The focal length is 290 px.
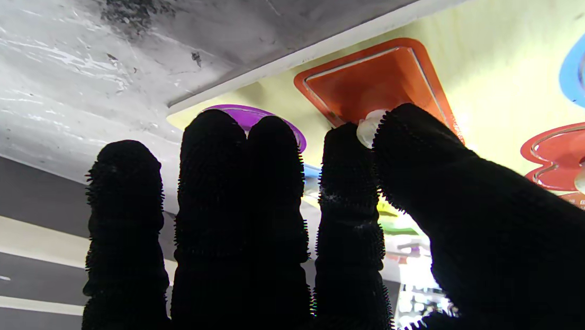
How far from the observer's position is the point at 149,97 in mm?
126

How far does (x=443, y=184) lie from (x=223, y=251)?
2.43 inches

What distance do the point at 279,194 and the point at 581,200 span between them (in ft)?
0.478

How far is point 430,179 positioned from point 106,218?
0.313ft

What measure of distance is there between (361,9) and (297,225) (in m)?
0.068

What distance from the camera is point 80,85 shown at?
0.415ft

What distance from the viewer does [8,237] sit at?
315 millimetres

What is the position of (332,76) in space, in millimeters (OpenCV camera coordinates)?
(12, -27, 89)

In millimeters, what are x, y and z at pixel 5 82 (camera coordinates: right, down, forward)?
(-147, -42, 137)

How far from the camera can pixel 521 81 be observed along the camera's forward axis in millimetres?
81

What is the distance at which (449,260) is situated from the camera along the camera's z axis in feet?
0.202

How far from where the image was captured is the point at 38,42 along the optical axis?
10.1 centimetres

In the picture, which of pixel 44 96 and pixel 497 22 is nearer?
pixel 497 22

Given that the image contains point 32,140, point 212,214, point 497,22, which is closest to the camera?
point 497,22

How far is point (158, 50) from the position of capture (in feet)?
0.314

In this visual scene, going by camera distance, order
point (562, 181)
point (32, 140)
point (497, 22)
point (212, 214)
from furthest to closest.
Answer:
point (32, 140) > point (562, 181) > point (212, 214) > point (497, 22)

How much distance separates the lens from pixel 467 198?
2.43 inches

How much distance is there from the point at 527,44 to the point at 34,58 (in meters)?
0.167

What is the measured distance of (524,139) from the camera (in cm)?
10.6

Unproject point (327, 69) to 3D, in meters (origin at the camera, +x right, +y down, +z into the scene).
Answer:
(0.010, -0.028, 0.086)

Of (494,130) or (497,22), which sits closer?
(497,22)

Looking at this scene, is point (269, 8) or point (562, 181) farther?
point (562, 181)
